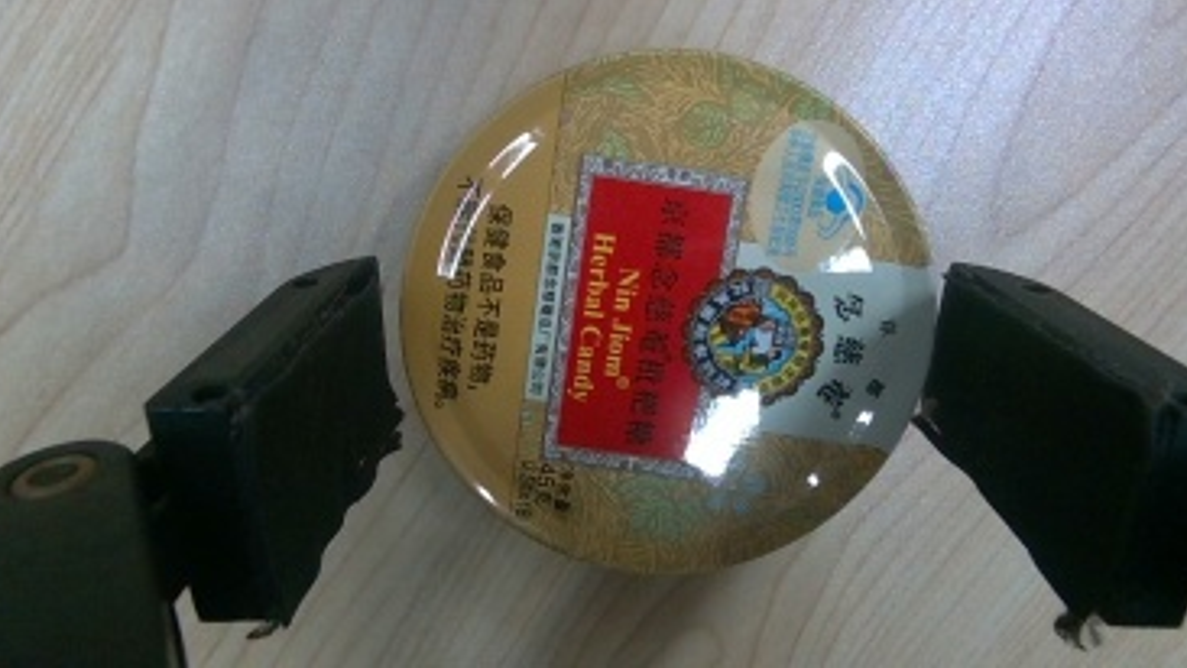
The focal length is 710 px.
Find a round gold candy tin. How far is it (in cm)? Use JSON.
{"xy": [666, 286], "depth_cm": 9.2}
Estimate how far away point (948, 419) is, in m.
0.091
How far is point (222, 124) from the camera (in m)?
0.115
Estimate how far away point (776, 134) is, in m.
0.089
